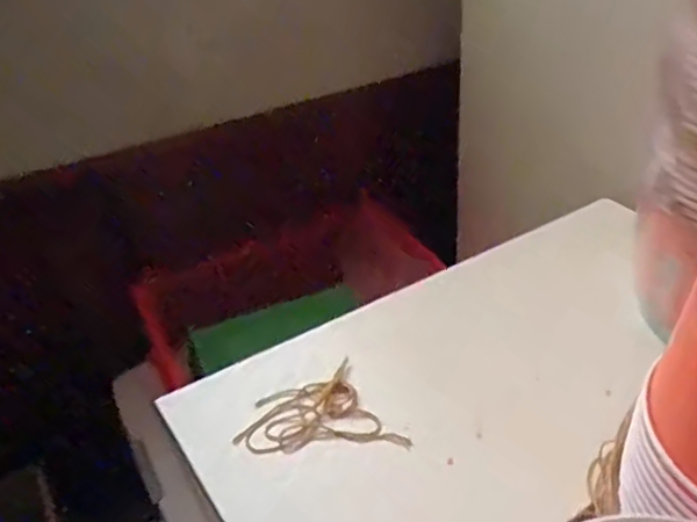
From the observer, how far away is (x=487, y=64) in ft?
3.563

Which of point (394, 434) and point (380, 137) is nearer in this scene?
point (394, 434)

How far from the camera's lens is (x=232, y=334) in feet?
3.464

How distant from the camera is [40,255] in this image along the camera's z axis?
0.678 meters

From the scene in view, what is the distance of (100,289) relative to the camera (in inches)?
33.11

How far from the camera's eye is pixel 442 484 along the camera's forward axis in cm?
48.2

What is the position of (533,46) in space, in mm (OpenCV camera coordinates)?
(304, -352, 1085)

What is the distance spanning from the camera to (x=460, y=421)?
0.520 m

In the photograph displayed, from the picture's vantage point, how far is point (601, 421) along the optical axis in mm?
525

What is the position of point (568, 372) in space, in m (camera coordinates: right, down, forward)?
(0.190, 0.097, 0.569)

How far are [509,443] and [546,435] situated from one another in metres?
0.032

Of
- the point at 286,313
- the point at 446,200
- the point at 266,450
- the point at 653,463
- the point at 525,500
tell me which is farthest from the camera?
the point at 446,200

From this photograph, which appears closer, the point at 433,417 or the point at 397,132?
the point at 433,417

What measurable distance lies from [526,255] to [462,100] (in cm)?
45.1

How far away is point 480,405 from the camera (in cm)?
53.1

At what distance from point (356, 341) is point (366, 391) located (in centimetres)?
5.6

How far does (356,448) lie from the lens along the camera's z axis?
1.700ft

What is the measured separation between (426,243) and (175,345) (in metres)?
0.524

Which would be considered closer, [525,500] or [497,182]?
[525,500]

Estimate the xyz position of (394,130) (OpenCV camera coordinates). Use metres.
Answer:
(0.083, -0.234, 1.201)

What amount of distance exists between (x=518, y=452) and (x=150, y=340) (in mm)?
600

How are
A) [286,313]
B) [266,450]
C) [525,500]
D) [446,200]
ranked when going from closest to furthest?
1. [525,500]
2. [266,450]
3. [286,313]
4. [446,200]

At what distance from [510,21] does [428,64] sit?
0.165 metres
